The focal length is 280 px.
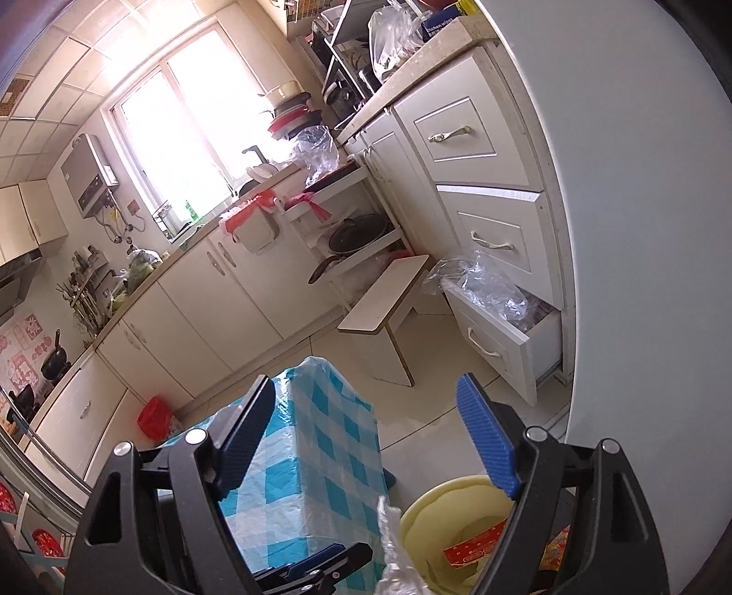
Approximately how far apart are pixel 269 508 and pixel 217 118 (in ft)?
6.685

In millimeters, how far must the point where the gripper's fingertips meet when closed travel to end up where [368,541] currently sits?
355

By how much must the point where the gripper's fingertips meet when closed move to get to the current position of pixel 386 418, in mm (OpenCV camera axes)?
(63, 309, 693)

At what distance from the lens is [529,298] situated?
19.31 inches

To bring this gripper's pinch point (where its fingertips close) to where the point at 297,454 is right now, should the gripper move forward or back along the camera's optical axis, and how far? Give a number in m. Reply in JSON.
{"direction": "forward", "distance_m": 0.185}

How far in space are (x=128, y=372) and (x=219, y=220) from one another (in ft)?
3.742

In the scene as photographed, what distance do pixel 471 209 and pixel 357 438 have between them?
0.538 meters

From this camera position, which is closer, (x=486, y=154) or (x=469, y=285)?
(x=486, y=154)

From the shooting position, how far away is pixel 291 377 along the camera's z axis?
46.6 centimetres

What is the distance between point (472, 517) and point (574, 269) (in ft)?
1.553

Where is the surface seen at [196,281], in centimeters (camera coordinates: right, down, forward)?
(-82.9, -12.2, 119.4)

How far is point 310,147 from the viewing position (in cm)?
83.8

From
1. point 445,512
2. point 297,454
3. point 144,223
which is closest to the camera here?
point 297,454

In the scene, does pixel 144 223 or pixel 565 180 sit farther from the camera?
pixel 144 223

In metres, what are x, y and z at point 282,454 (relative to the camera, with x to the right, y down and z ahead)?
(-0.109, 0.192, 0.319)

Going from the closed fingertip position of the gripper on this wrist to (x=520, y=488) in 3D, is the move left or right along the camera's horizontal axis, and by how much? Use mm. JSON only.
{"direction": "right", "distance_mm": 41}

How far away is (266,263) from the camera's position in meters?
1.245

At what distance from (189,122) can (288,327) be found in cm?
157.3

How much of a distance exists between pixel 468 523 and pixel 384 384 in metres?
0.590

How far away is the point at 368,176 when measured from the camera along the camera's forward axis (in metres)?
0.985

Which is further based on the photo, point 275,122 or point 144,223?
point 144,223

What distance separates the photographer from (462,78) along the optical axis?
0.280 metres

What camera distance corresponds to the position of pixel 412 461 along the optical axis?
65.8cm

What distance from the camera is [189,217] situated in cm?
154.9

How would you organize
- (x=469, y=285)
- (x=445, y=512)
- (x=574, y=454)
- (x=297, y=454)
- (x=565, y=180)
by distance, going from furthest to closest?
(x=469, y=285)
(x=445, y=512)
(x=297, y=454)
(x=565, y=180)
(x=574, y=454)

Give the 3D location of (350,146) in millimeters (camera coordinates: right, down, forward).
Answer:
(-64, -643, 1001)

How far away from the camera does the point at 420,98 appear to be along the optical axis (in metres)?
0.408
